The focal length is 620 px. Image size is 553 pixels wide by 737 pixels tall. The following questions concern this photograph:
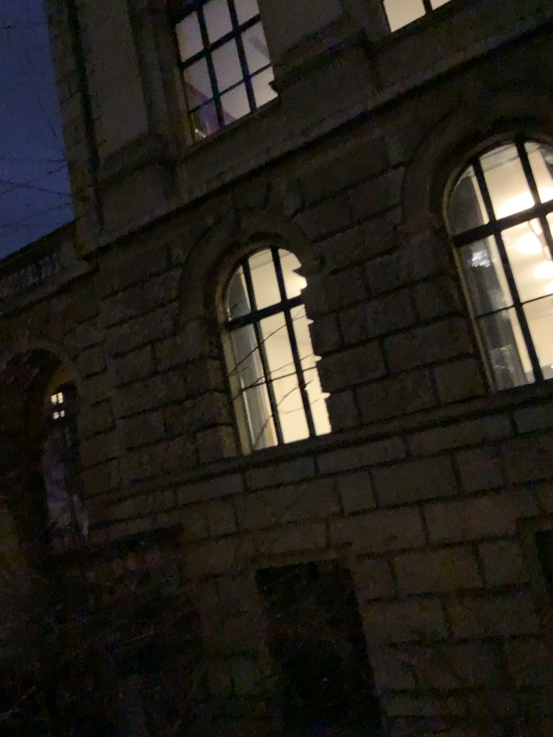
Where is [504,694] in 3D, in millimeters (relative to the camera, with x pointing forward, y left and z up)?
(1678, -623, -907)

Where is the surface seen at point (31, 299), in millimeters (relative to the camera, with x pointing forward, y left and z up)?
(1268, 500, 126)

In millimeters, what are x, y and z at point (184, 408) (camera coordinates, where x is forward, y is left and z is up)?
(1230, 181, -96)

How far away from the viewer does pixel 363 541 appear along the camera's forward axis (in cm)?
135

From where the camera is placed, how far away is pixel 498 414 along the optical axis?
28.6 inches

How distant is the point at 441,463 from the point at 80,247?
0.83 m

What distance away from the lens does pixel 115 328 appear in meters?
1.34

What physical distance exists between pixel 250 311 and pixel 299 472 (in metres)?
0.38

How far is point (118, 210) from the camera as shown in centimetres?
116

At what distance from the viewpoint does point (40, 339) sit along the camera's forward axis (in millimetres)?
1425

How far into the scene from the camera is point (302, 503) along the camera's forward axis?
1441 mm

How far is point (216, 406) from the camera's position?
47.6 inches

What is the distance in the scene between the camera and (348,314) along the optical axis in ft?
3.51

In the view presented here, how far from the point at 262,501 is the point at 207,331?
27.3 inches

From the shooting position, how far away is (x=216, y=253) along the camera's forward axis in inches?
40.2

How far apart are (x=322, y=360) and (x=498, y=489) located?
0.39 m

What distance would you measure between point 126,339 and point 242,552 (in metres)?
0.60
